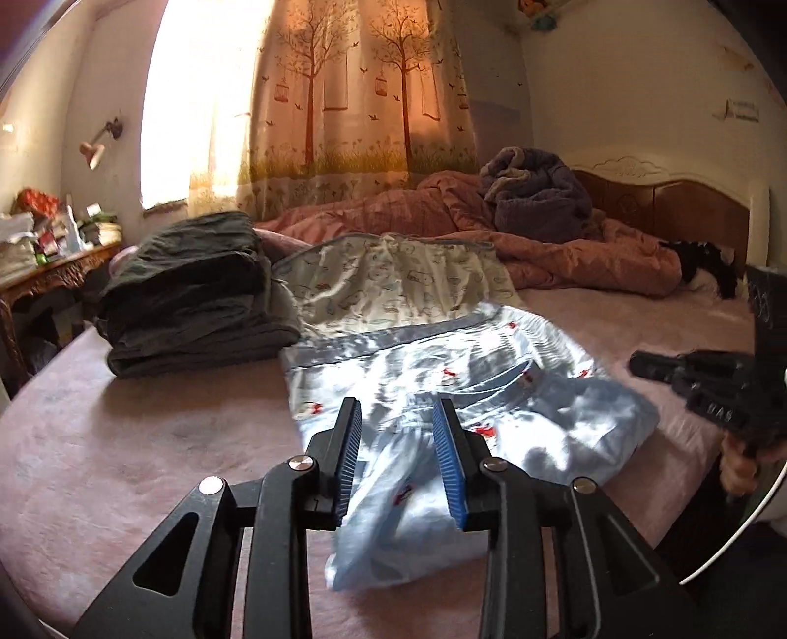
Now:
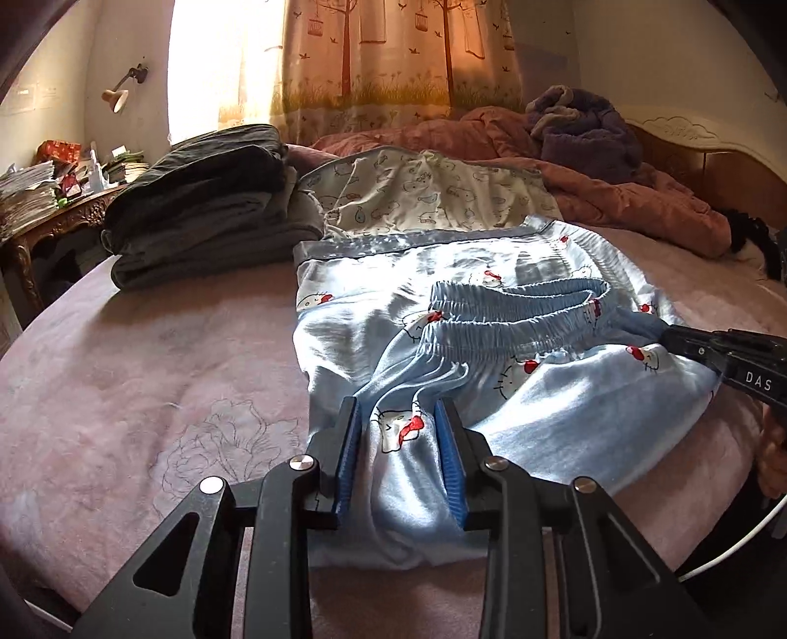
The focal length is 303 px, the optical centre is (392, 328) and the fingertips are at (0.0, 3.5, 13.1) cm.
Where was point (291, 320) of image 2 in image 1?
[290, 426]
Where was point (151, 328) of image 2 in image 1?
[163, 423]
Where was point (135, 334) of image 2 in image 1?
[149, 429]
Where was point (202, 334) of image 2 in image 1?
[215, 434]
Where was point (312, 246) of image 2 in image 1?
[296, 353]
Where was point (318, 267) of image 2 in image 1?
[305, 375]
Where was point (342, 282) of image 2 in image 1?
[326, 389]
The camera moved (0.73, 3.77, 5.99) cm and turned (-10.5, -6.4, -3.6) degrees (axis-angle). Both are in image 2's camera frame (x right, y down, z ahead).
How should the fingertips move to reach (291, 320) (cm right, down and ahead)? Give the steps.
Same point in image 1: (290, 426)
Lens distortion: too large to triangulate
Depth by eye ≈ 20.5 cm
Right of the camera ≈ -7.1 cm
Down from the camera ≈ -0.5 cm
From the fingertips = (right, down, depth) − fingertips = (-7.1, -0.5, 20.5) − (0.0, 3.5, 13.1) = (-7.1, -4.0, 7.4) cm
Between the fingers? no
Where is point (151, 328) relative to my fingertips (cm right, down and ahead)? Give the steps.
Same point in image 1: (163, 423)
Lens distortion: noticeable, but triangulation still works here
Without the rotation = (163, 423) rotated by (10.5, 6.4, 3.6) degrees = (215, 348)
Shift in x = 215 − 151 = 64 px
Pixels from centre = 215 − 392 = -177 px
Depth = (focal length × move right − pixels from centre × move ahead) ÷ shift = (303 × 0.73 − (-177) × 5.99) ÷ 64 = (221.19 − (-1060.23)) ÷ 64 = 1281.42 ÷ 64 = 20.0 cm
Right of the camera ≈ -20.7 cm
Down from the camera ≈ 0.0 cm
From the fingertips = (right, down, depth) − fingertips = (-20.7, 0.0, 20.0) − (0.0, 3.5, 13.1) = (-20.7, -3.5, 6.9) cm
Between the fingers? no
